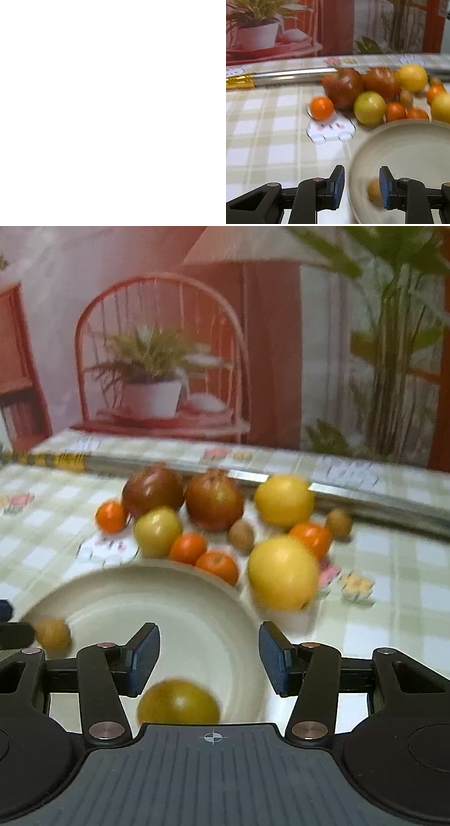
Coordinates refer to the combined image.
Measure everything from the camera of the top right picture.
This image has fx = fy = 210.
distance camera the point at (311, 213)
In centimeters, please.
7.3
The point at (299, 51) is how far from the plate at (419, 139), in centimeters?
55.2
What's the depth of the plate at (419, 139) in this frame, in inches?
10.4
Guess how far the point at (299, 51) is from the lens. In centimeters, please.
69.0
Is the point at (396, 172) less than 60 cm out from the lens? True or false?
True.
